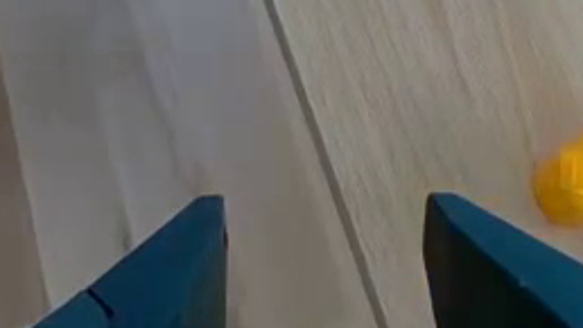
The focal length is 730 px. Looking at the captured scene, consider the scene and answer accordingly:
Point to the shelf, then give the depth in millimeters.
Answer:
[437, 30], 237 millimeters

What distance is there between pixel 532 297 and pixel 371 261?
0.453ft

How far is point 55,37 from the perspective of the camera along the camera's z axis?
378 millimetres

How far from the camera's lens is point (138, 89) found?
1.230ft

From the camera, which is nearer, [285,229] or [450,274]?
[450,274]

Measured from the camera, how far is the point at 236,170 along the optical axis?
0.37 m

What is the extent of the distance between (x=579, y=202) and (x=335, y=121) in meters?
0.07

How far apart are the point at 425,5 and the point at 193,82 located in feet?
0.56

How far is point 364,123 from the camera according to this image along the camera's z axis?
225 mm

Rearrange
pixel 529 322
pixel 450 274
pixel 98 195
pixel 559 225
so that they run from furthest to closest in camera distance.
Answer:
pixel 98 195 > pixel 559 225 > pixel 450 274 > pixel 529 322

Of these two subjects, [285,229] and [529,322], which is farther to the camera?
[285,229]

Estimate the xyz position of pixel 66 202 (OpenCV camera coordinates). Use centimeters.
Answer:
(-11.0, 1.8, 35.7)

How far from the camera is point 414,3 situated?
0.785 ft

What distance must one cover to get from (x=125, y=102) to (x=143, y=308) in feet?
1.03

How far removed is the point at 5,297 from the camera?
0.34m

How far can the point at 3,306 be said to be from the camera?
34.2cm

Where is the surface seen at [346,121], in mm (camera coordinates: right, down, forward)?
(17, -14, 224)

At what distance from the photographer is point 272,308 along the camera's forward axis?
0.35m
